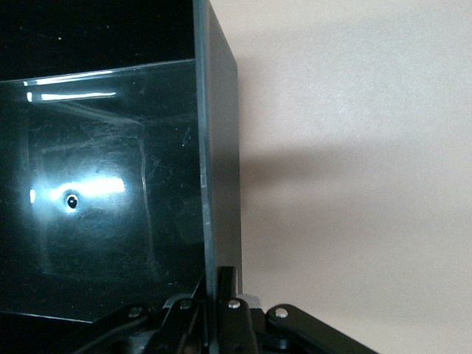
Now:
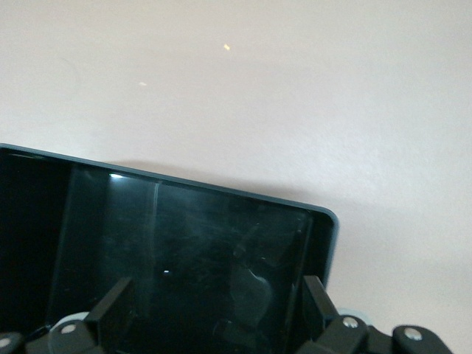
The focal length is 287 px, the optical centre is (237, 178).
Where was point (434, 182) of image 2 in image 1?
out of view
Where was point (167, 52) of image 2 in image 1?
out of view
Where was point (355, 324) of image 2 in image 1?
on the gripper
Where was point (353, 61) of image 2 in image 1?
out of view
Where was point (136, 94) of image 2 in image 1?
out of view
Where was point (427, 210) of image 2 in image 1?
[420, 25]
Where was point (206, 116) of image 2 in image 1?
out of view
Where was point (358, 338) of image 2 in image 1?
on the gripper
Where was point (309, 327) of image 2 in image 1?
on the gripper
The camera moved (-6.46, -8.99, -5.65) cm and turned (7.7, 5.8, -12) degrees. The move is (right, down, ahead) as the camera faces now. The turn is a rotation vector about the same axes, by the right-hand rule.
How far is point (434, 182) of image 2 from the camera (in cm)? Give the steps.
Match in image 1: out of view, so can't triangulate
Depth ≈ 29.3 cm
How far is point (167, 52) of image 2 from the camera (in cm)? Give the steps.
Match in image 1: out of view, so can't triangulate
Depth ≈ 34.7 cm
